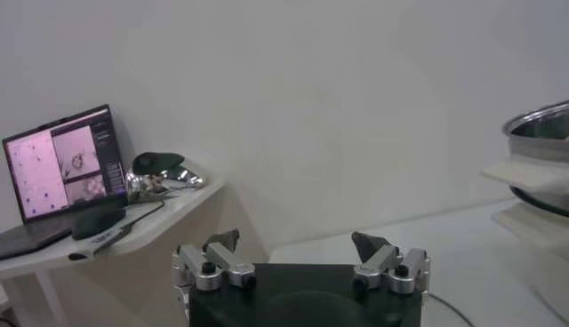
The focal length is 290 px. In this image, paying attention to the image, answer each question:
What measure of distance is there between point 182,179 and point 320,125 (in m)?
0.343

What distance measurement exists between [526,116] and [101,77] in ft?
2.891

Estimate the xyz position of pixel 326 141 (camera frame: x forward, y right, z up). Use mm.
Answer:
(678, 95, 53)

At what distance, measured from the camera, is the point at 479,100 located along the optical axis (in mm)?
607

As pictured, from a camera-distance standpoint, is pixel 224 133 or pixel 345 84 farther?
pixel 224 133

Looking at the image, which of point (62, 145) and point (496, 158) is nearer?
point (496, 158)

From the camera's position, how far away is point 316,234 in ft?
2.383

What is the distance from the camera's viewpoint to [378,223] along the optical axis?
27.27 inches

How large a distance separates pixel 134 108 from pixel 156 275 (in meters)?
0.465

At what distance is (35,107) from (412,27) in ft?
3.209

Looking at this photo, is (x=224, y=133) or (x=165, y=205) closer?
(x=165, y=205)

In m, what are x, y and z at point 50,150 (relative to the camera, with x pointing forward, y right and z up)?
(0.768, -0.626, 0.038)

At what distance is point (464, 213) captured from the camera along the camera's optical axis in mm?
628

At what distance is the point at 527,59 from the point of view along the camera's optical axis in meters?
0.578

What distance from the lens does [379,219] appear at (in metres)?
0.691

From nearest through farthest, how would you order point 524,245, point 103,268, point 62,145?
point 524,245 < point 62,145 < point 103,268

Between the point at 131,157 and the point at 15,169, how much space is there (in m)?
0.337

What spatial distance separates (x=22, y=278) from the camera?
802mm

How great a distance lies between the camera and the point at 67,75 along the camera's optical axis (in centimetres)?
75.8

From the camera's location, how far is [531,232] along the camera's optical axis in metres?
0.279

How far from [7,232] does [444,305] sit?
0.967 m

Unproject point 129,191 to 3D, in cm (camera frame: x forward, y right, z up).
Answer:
(70.2, -37.8, -6.4)

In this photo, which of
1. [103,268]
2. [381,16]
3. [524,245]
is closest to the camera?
[524,245]
